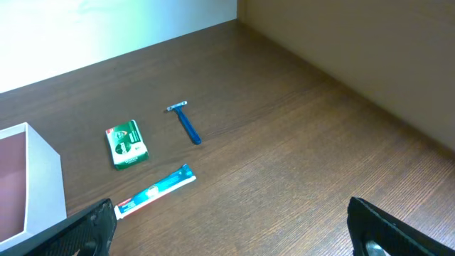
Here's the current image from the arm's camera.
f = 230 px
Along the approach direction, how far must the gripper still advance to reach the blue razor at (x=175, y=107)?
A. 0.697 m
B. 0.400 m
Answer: B. 0.400 m
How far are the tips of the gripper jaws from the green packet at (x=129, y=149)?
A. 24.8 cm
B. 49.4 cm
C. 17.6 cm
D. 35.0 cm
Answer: D. 35.0 cm
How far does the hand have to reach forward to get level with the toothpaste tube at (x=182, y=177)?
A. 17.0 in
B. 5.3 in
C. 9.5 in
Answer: C. 9.5 in
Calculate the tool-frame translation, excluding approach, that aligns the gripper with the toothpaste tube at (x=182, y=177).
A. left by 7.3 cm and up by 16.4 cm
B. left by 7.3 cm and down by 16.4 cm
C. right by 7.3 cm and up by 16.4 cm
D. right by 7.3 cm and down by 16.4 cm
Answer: B. left by 7.3 cm and down by 16.4 cm
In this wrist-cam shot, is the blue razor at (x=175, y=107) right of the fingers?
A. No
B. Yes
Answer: A. No
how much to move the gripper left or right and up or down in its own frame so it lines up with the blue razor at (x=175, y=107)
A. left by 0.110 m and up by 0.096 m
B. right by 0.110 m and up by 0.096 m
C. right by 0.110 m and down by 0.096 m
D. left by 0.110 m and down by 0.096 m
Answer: D. left by 0.110 m and down by 0.096 m
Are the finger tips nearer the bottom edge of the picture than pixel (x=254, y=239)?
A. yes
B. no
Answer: B. no
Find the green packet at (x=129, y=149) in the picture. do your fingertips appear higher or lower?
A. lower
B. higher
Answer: A. lower
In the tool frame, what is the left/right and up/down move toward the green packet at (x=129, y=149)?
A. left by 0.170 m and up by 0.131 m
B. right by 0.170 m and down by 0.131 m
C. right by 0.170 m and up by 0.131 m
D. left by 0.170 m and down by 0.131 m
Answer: D. left by 0.170 m and down by 0.131 m
